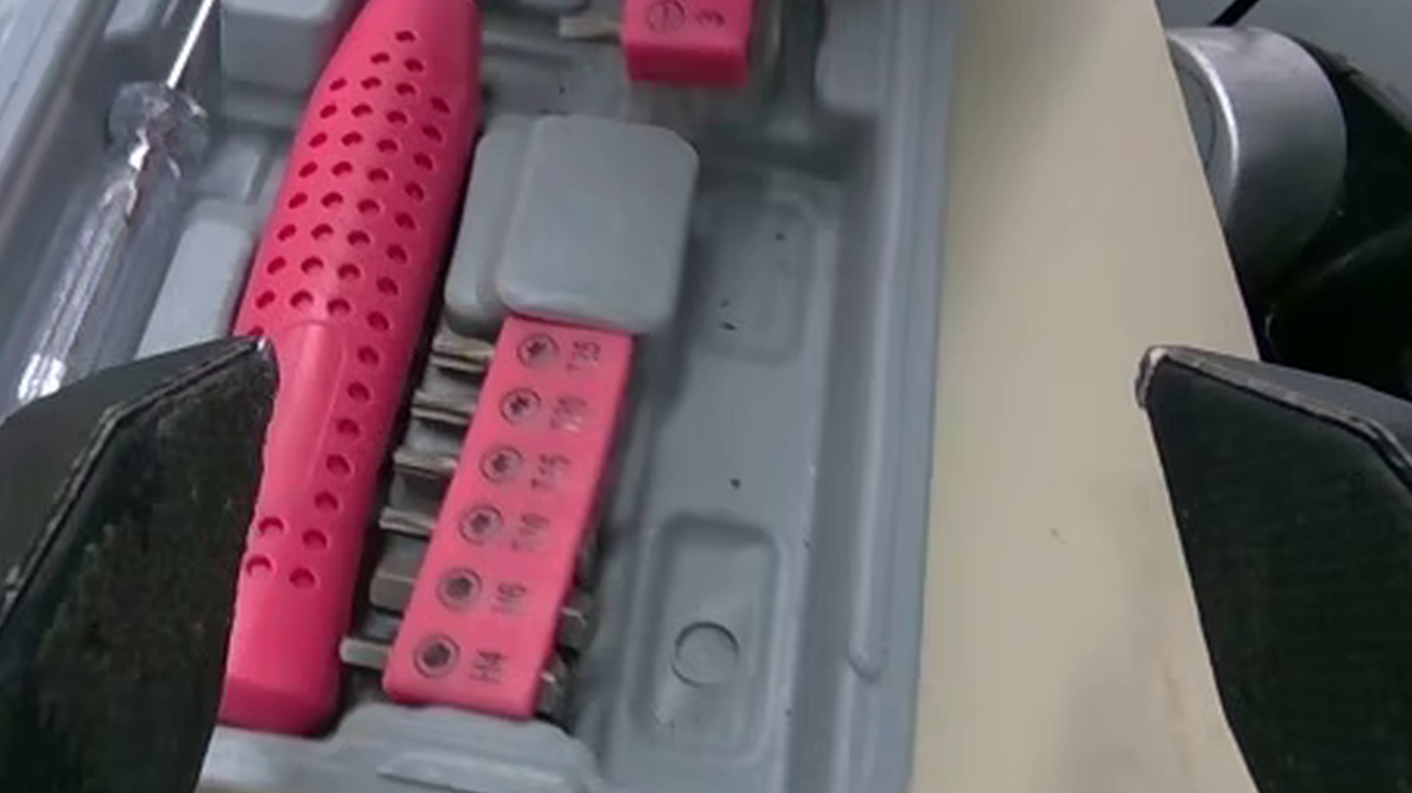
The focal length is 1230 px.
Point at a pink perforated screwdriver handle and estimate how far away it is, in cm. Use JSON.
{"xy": [349, 256], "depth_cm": 14.2}
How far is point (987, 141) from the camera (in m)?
0.183
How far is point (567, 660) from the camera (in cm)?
13.1
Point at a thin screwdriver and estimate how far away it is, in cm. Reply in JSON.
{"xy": [157, 125], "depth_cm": 15.5}
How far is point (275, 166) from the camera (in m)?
0.157
